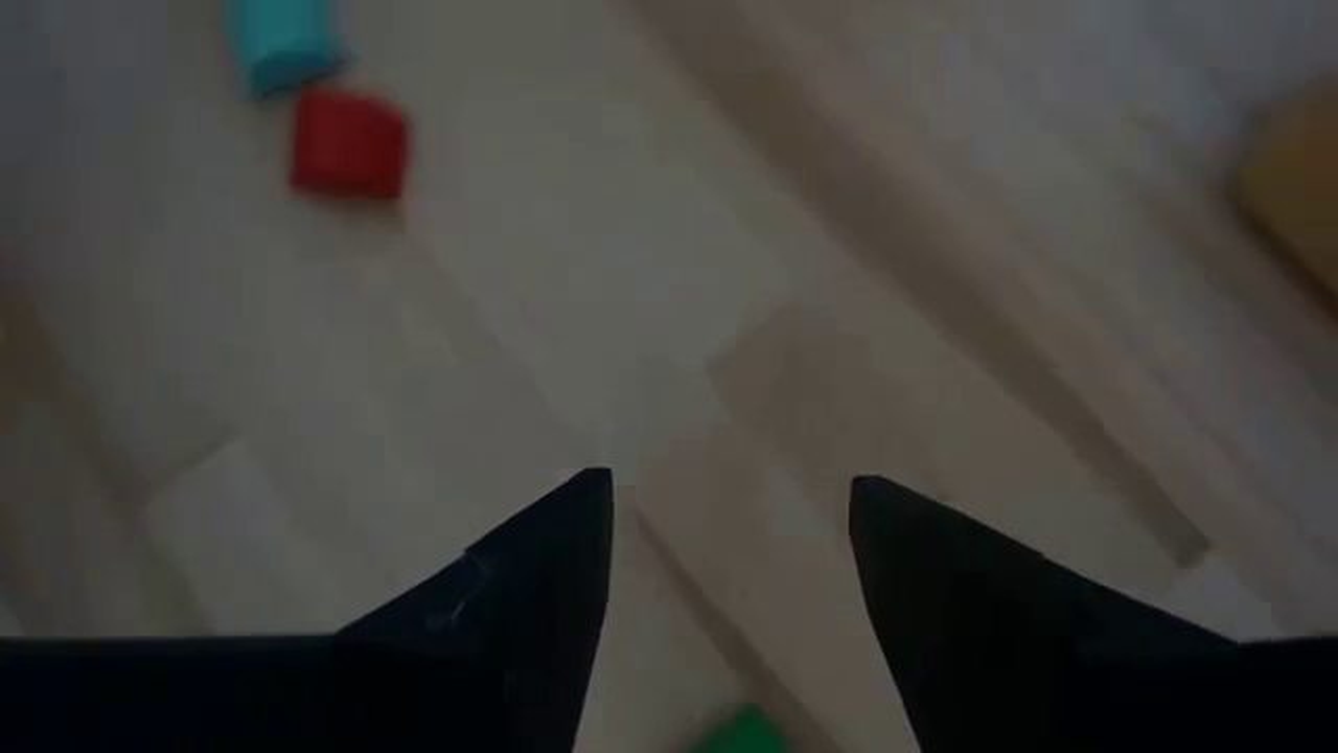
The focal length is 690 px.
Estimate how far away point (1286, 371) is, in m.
0.229
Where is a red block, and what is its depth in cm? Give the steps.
Pixel: (350, 128)
Opposite edges: (346, 195), (355, 95)
Apparent span = √((355 - 346)² + (195 - 95)²) = 100 px
Actual span ≈ 3.4 cm
Depth = focal length · actual span / apparent span = 690 · 3.4 / 100 = 23.5 cm
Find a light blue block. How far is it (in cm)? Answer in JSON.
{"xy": [285, 40], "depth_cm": 23.6}
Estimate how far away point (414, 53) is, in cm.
25.3
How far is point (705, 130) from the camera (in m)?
0.246
